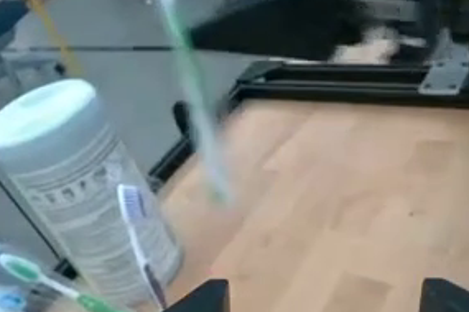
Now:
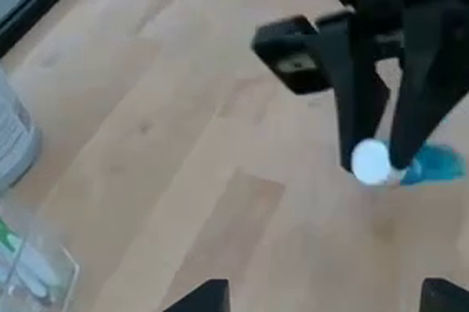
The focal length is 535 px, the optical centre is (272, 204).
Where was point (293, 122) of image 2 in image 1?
[395, 231]
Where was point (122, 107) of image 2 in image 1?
[249, 225]
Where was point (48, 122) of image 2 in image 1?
[189, 240]
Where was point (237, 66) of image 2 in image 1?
[343, 186]
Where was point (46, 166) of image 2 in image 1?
[187, 276]
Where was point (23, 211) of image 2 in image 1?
out of view
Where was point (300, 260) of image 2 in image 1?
out of view
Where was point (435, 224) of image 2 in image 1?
out of view
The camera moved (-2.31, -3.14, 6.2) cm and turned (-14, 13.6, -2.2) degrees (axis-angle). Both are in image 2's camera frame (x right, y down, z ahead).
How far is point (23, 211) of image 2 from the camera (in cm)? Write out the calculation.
Same point in image 1: out of view, so can't triangulate
Estimated depth ≈ 44.4 cm
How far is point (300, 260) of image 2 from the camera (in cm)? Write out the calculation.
Same point in image 1: out of view, so can't triangulate
Estimated depth ≈ 39.7 cm
